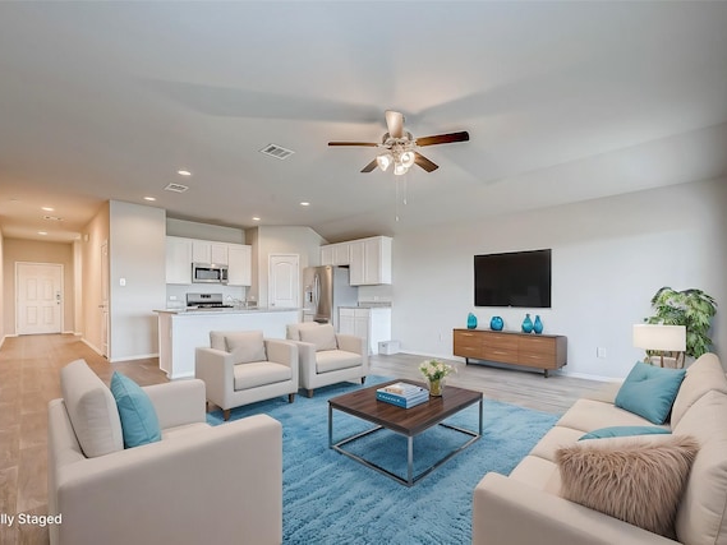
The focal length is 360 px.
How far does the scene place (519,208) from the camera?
548 centimetres

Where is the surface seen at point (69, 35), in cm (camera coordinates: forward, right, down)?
(205, -171, -138)

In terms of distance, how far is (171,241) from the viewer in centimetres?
690

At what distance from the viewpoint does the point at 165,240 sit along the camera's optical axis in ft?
21.5

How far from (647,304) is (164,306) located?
7.39 meters

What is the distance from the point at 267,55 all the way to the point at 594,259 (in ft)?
15.5

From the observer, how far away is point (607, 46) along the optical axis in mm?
2197

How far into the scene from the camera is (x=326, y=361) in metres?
4.00

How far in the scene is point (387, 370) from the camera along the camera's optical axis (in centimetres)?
539

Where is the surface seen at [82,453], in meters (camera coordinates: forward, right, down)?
(1.32, -1.05, 0.68)

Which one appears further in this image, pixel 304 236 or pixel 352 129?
pixel 304 236

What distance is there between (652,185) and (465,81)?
334cm

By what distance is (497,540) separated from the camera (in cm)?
118

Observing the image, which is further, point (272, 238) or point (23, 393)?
point (272, 238)

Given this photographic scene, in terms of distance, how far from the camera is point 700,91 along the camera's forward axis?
2727mm

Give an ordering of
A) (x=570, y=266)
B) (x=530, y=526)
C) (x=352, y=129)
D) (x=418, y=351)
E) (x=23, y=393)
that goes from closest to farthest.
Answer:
1. (x=530, y=526)
2. (x=352, y=129)
3. (x=23, y=393)
4. (x=570, y=266)
5. (x=418, y=351)

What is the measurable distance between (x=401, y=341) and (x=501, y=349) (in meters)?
2.17

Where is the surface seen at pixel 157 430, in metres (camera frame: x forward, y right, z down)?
(1.56, -0.90, 0.70)

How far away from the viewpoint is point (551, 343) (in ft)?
16.0

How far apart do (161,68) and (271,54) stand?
78 centimetres

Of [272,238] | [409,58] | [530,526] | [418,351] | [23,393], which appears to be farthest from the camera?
[272,238]

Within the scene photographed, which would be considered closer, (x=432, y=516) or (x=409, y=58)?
(x=432, y=516)

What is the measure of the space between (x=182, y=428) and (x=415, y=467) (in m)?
1.50
